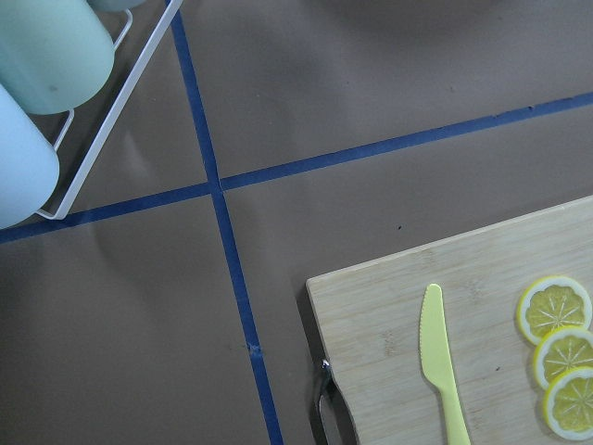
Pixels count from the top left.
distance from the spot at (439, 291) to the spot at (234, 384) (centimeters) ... 17.6
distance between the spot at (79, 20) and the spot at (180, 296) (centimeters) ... 20.2
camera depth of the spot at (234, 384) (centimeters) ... 34.2
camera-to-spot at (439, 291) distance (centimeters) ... 33.4
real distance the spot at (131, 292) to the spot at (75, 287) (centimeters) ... 4.3
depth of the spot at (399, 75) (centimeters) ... 35.2
